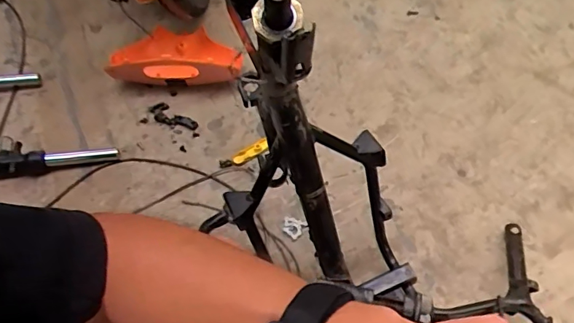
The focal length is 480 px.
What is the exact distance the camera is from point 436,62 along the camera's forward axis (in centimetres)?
111.5

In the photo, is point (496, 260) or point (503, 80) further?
point (503, 80)

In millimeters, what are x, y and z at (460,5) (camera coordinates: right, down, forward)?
(432, -389, 1202)

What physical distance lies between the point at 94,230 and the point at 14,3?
1.10 meters

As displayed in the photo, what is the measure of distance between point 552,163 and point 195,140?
73.5 cm

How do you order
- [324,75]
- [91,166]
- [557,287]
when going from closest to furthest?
1. [557,287]
2. [91,166]
3. [324,75]

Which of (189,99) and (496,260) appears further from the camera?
(189,99)

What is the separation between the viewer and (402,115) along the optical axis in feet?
3.44

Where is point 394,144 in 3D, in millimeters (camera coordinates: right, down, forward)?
(226, -35, 1013)

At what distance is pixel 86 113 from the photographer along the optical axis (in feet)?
3.35

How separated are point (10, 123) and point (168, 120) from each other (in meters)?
0.33

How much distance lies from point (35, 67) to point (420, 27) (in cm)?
89.4

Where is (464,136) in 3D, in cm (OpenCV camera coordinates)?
(37.6, -5.3, 102.0)

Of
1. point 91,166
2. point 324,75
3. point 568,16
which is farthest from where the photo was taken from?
point 568,16

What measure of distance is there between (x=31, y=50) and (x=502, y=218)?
1.07m

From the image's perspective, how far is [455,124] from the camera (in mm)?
1033

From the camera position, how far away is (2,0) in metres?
1.17

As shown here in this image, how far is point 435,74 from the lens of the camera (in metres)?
1.10

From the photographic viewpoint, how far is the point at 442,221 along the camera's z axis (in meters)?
0.92

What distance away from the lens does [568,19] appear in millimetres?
1208

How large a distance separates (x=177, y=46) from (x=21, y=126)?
14.43 inches

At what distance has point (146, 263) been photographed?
31.0cm
